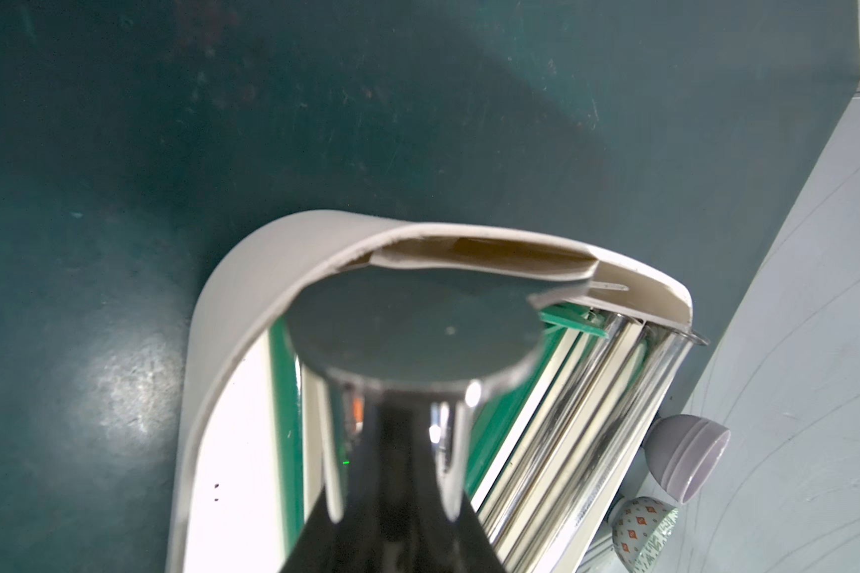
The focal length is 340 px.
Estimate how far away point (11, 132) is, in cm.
8.9
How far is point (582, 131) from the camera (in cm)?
19.6
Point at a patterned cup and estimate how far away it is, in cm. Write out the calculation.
Position in the image: (643, 525)
Opposite edges: (621, 559), (655, 498)
Apparent span = sqrt((655 - 621)**2 + (559 - 498)**2) = 70 px
Real span ~ 9.6 cm
Distance = focal length * real span / apparent span = 340 * 9.6 / 70 = 46.6 cm
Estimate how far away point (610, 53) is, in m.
0.186
